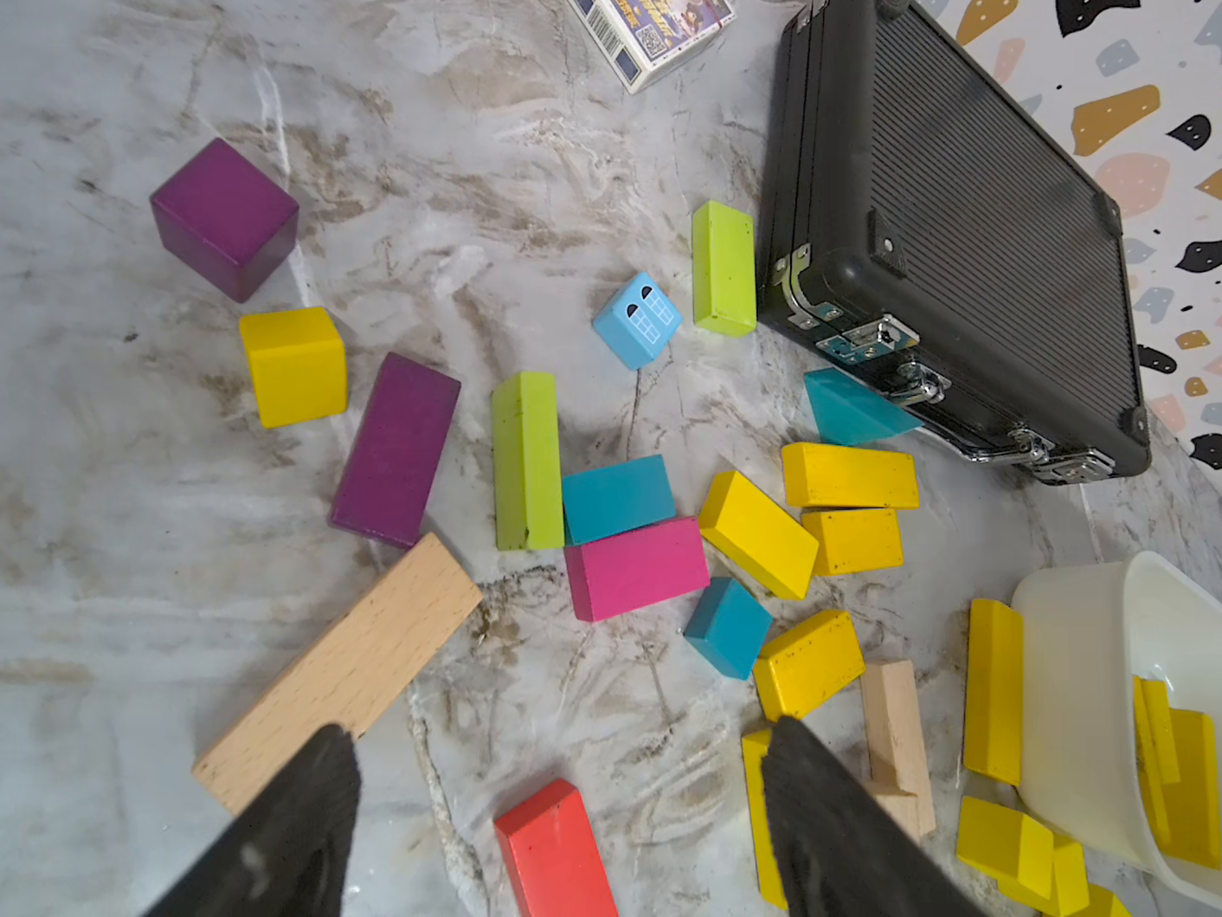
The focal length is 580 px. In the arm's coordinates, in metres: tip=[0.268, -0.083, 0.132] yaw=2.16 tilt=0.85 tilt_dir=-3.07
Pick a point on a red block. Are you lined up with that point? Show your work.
Red block: at (551, 850)
Where the gripper would land, going straight down: (398, 663)
Offset right in the picture ≈ 0.054 m
Offset up in the picture ≈ -0.059 m
Picture right, in the arm's axes = (cos(yaw), sin(yaw)) = (cos(2.16), sin(2.16)) = (-0.556, 0.831)
Picture up, in the arm's axes = (-sin(yaw), cos(yaw)) = (-0.831, -0.556)
Move = offset right × picture right + offset up × picture up = 0.054 × (-0.556, 0.831) + (-0.059) × (-0.831, -0.556) = (0.019, 0.078) m
Target = tip + move = (0.268, -0.083) + (0.019, 0.078) = (0.287, -0.005) m
Distance to move = √(0.019² + 0.078²) = 0.080 m
Lined up (within 0.02 m)? 0.080 ≥ 0.02, so no
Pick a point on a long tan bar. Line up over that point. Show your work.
Long tan bar: at (352, 668)
Where the gripper would land, going straight down: (398, 663)
Offset right in the picture ≈ -0.014 m
Offset up in the picture ≈ 0.000 m
Picture right, in the arm's axes = (cos(yaw), sin(yaw)) = (cos(2.16), sin(2.16)) = (-0.556, 0.831)
Picture up, in the arm's axes = (-sin(yaw), cos(yaw)) = (-0.831, -0.556)
Move = offset right × picture right + offset up × picture up = -0.014 × (-0.556, 0.831) + 0.000 × (-0.831, -0.556) = (0.008, -0.012) m
Target = tip + move = (0.268, -0.083) + (0.008, -0.012) = (0.276, -0.095) m
Distance to move = √(0.008² + (-0.012)²) = 0.014 m
Lined up already (within 0.02 m)? 0.014 < 0.02, so yes
